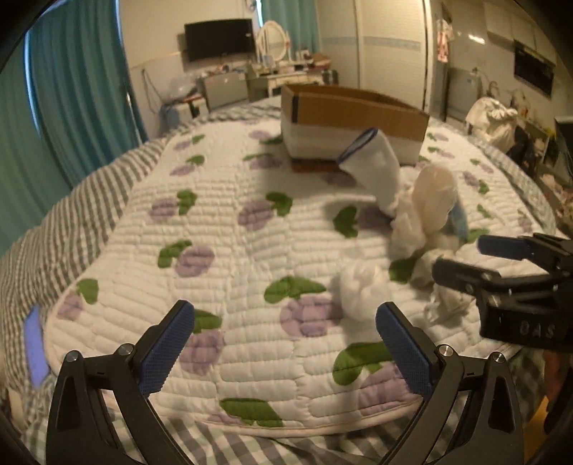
> Report the depth value at the white wad at (362, 293). Answer in a sentence.
I'd estimate 5.7 inches.
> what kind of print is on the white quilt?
it has purple flowers with green leaves scattered all over it.
> Of the quilt at (229, 243) and pixel (378, 388), which one is farther from the camera? Answer in a sentence.
The quilt at (229, 243) is deeper.
> Please estimate how far the white wad at (362, 293) lies from pixel (378, 388). Answer in a sentence.
They're about 2.7 inches apart.
> What depth does the camera see pixel (210, 226) at? Tell me briefly.
10.1 inches from the camera.
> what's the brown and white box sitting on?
it's sitting on the quilt at the far end of the bed.
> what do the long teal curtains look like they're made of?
fabric
